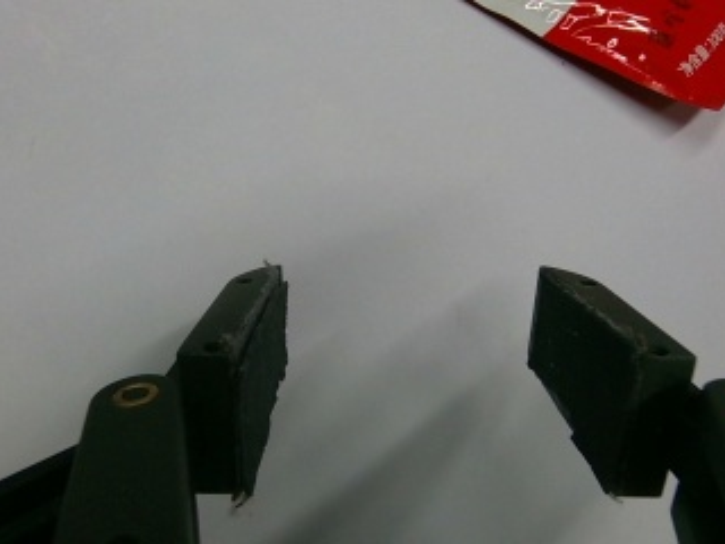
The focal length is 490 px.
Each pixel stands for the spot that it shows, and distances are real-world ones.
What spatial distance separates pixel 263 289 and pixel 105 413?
33 mm

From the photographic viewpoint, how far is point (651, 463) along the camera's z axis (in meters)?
0.071

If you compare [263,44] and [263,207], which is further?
[263,44]

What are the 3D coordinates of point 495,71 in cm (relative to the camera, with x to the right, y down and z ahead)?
(5.0, -7.6, 18.4)

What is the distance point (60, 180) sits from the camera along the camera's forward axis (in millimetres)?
142

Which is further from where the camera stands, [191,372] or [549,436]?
[549,436]

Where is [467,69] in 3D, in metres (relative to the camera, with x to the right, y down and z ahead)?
(0.040, -0.076, 0.183)

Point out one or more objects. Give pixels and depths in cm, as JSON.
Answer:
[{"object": "packet", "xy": [655, 35], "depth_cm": 18.4}]

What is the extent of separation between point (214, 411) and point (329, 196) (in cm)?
9.0

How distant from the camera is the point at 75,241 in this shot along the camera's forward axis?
13.3cm

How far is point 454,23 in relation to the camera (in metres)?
0.196

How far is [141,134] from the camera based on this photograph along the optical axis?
0.154 meters

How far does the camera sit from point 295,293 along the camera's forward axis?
131 millimetres

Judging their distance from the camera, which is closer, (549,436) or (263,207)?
(549,436)

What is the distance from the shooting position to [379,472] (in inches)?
4.38

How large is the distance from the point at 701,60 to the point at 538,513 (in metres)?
0.174

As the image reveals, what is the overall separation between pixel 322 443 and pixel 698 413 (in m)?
0.076

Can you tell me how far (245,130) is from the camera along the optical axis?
15.8 centimetres
